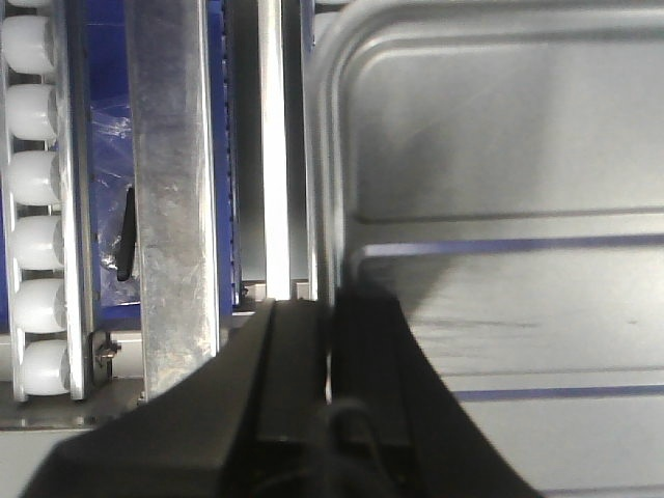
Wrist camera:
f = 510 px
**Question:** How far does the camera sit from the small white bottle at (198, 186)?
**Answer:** I can't see the small white bottle here.

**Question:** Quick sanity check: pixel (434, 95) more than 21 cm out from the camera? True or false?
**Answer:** False

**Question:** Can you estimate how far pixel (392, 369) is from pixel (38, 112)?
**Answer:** 26.2 cm

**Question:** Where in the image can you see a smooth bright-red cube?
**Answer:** This image doesn't seem to have a smooth bright-red cube in it.

